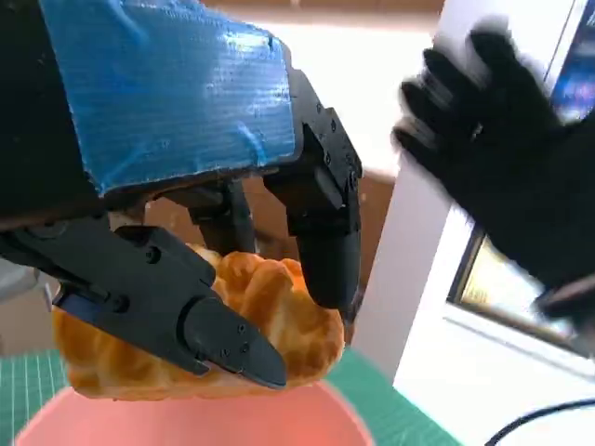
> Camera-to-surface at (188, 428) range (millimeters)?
282 millimetres
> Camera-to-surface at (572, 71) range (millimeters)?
780 millimetres
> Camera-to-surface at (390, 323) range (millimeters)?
969 millimetres
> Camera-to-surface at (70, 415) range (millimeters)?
213 millimetres
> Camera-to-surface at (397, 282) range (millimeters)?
940 millimetres
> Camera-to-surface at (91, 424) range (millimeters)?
229 millimetres
